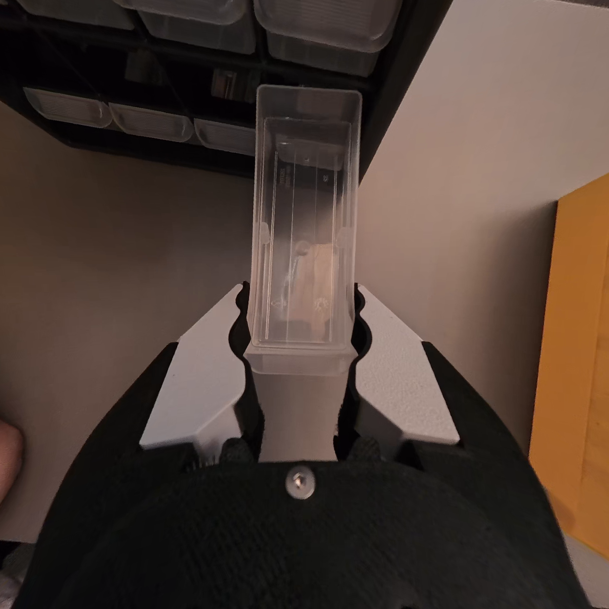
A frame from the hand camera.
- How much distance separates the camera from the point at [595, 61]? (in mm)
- 249 millimetres.
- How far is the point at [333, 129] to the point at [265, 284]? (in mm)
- 98 millimetres.
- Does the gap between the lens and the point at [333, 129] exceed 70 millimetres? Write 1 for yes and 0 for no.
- 1
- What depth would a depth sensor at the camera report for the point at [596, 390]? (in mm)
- 190 millimetres.
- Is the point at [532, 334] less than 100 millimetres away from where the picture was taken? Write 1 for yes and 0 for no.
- 0
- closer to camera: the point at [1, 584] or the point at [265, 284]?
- The point at [265, 284].
